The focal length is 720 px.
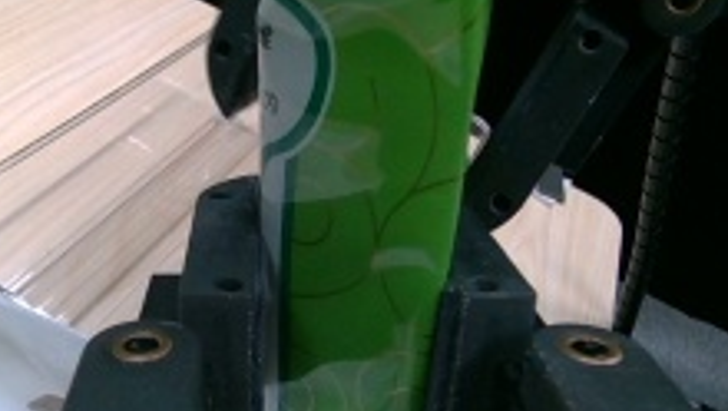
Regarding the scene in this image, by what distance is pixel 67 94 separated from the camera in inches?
16.78

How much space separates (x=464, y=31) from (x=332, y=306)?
0.111ft

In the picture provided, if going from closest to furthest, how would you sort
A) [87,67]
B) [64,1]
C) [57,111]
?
[57,111] < [87,67] < [64,1]

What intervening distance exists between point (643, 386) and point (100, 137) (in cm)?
38.4

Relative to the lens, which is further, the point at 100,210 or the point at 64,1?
the point at 64,1

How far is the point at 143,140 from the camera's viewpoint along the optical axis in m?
0.420

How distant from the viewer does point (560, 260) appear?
0.476m

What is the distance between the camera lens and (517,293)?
85mm

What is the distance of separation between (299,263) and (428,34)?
0.029m

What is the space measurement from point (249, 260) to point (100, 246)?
284mm

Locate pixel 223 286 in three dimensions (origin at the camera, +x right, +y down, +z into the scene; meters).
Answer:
(-0.017, 0.010, 0.084)

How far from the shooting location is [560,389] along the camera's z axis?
2.85 inches

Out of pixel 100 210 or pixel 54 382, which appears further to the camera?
pixel 100 210

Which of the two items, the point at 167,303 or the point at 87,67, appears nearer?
the point at 167,303

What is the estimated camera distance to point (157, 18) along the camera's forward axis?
0.531m

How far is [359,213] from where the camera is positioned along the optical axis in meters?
0.080

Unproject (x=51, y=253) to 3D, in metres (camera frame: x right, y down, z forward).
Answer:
(-0.151, 0.023, 0.331)

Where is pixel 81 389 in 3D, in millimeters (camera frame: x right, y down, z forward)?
(-27, 18, 66)

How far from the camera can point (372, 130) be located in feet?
0.250

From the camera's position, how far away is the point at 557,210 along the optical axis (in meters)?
0.520

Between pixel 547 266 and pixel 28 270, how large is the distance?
0.309 metres

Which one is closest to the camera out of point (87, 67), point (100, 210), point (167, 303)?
point (167, 303)
